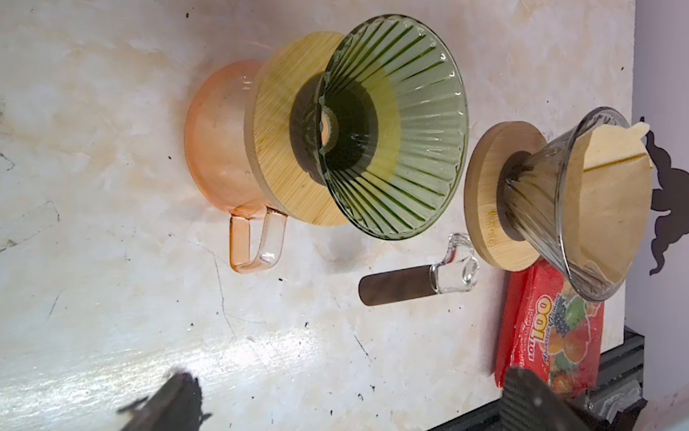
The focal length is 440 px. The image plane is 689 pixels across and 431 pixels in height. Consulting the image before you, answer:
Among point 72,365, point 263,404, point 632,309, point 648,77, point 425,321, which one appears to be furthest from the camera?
point 632,309

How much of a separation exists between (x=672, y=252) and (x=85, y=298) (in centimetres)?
84.2

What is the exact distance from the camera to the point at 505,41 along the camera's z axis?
0.480 metres

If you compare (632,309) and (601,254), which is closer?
(601,254)

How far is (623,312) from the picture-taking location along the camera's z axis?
0.729 meters

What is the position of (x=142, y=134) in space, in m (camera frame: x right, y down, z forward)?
(-0.127, -0.049, 0.270)

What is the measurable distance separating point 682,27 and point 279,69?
31.25 inches

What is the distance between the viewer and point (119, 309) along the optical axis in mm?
277

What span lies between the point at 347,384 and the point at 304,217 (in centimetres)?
21.1

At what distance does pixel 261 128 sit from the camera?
0.210 metres

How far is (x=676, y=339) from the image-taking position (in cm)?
74.4

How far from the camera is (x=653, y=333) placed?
2.526 ft

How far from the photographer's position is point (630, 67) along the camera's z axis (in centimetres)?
68.5

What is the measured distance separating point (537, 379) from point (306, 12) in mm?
304

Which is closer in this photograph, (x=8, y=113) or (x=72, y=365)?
(x=8, y=113)

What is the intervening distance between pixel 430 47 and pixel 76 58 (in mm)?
201

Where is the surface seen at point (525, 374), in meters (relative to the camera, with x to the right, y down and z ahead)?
(0.038, 0.030, 0.095)

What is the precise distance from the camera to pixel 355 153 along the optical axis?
24.9cm

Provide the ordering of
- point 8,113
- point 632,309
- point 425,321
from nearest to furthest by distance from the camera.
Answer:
1. point 8,113
2. point 425,321
3. point 632,309

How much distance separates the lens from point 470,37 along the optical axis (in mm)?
445

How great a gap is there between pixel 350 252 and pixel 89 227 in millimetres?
197

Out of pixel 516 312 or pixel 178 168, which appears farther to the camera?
pixel 516 312

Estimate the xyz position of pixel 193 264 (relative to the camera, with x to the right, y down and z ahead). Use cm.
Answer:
(-10.2, 2.8, 30.1)
